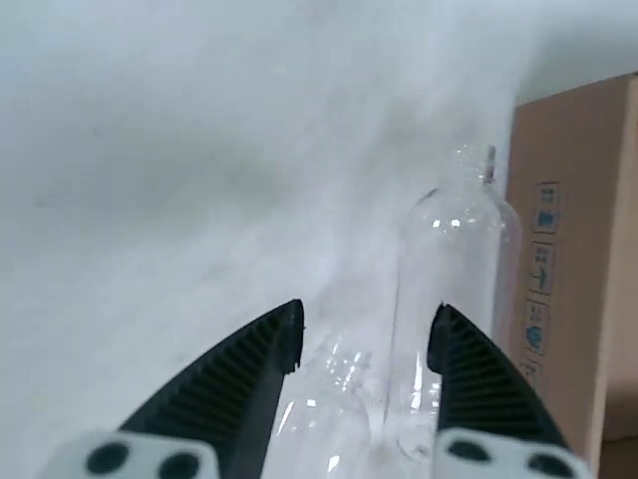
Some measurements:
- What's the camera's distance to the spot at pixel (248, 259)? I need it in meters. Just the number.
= 0.165
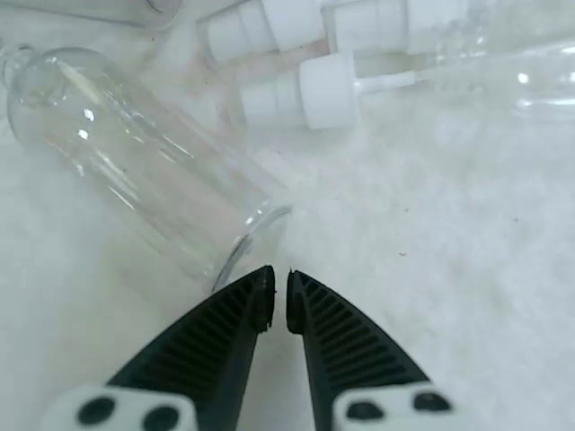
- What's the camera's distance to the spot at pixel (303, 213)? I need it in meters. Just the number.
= 0.141
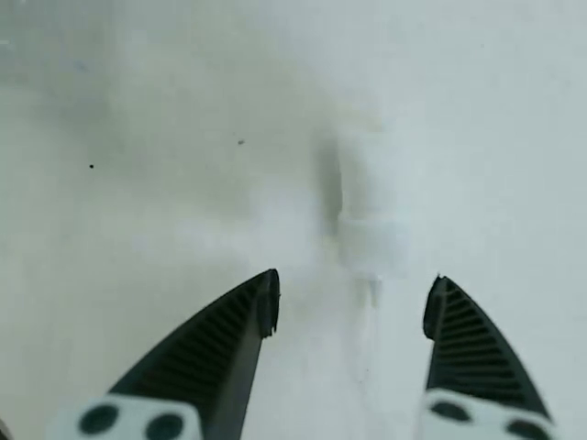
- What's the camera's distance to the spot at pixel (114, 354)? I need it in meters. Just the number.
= 0.188
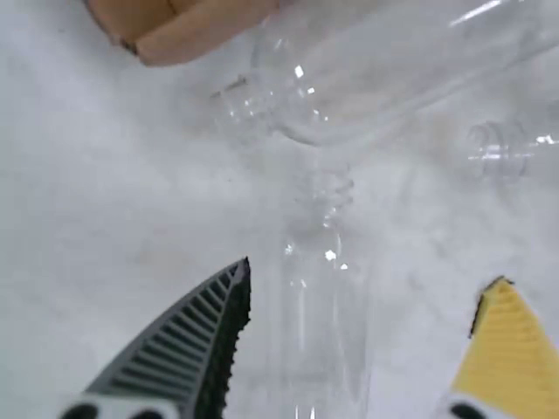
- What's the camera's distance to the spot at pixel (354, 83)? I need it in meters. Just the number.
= 0.140
